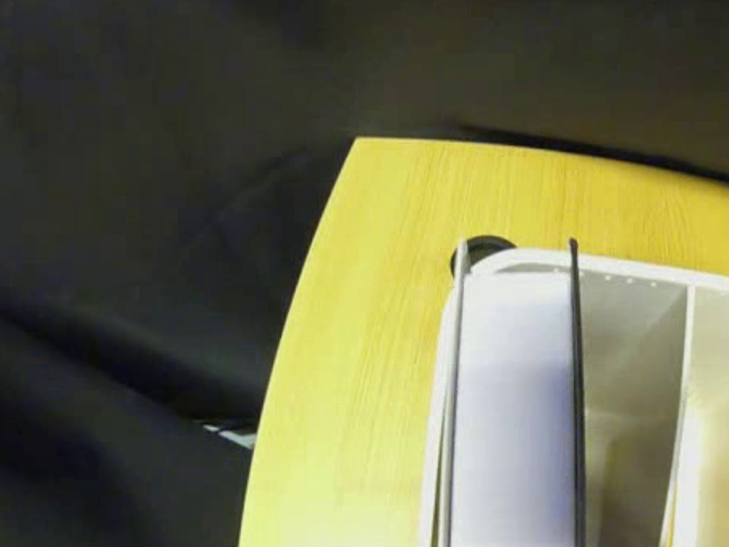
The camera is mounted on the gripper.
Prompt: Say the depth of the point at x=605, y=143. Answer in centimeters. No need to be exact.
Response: 38 centimeters

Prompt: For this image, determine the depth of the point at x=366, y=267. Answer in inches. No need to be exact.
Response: 16 inches

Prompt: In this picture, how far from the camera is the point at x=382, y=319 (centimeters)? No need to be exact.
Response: 38 centimeters

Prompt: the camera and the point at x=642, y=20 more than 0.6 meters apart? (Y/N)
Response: N

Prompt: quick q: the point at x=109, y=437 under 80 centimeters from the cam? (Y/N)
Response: Y

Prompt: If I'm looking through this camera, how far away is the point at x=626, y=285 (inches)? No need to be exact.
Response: 7 inches

